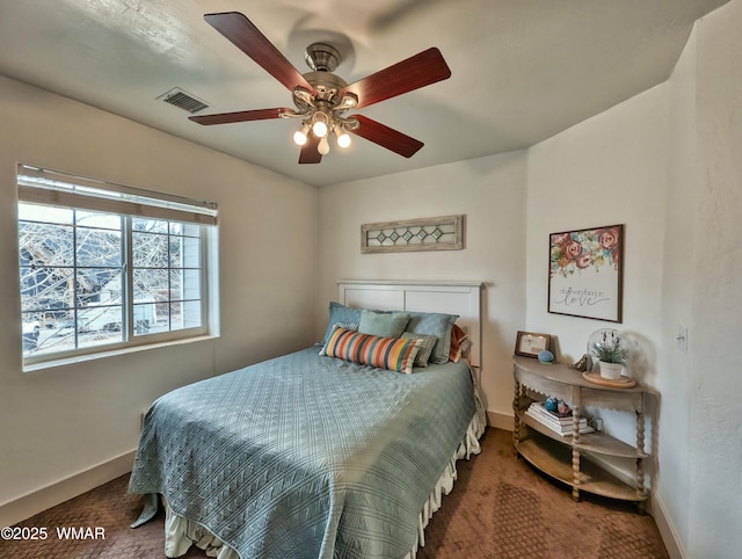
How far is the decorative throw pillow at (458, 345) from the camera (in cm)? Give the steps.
Edges: (456, 323), (453, 362)
True size: about 33.8 cm
Size in the image = sqrt((456 - 453)^2 + (362 - 323)^2) = 39 px
Focal length: about 300 px
Depth = focal length * true size / size in the image = 300 * 33.8 / 39 = 260.0 cm
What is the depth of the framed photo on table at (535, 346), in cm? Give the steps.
Edges: (515, 344), (551, 344)
True size: about 28.4 cm
Size in the image = 551 - 515 = 36 px
Depth = focal length * true size / size in the image = 300 * 28.4 / 36 = 236.7 cm
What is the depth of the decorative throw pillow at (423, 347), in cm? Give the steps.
Edges: (400, 337), (437, 337)
True size: about 29.1 cm
Size in the image = 437 - 400 = 37 px
Depth = focal length * true size / size in the image = 300 * 29.1 / 37 = 235.9 cm
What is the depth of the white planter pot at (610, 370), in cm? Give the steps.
Edges: (599, 368), (623, 368)
True size: about 14.1 cm
Size in the image = 623 - 599 = 24 px
Depth = focal length * true size / size in the image = 300 * 14.1 / 24 = 176.2 cm
